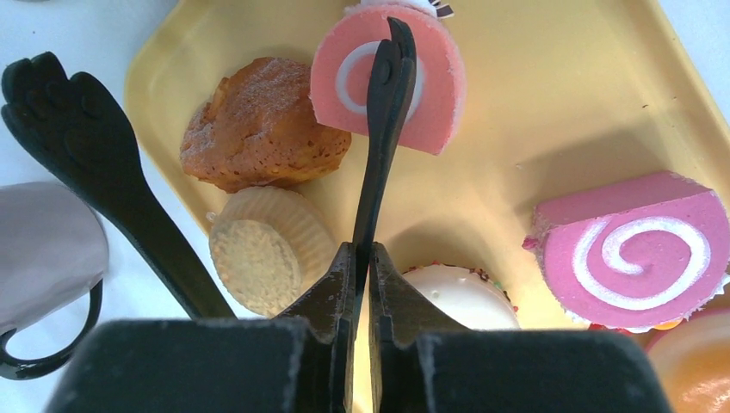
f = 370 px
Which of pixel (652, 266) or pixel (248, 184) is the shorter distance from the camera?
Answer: pixel (652, 266)
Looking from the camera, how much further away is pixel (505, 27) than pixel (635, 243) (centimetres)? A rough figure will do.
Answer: 2
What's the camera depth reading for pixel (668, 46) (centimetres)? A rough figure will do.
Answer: 13
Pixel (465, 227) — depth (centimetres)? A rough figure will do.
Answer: 18
